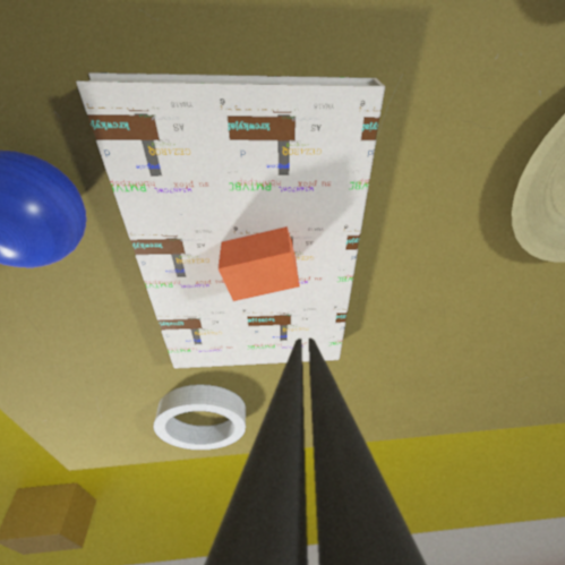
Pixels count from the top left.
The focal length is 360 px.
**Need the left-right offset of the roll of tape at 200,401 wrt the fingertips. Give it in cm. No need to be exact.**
left 10cm

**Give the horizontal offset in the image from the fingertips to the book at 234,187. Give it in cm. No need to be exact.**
left 4cm

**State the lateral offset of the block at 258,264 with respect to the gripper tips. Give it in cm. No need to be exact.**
left 3cm

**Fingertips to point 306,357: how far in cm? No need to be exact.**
23cm

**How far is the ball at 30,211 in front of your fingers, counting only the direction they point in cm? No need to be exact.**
9cm

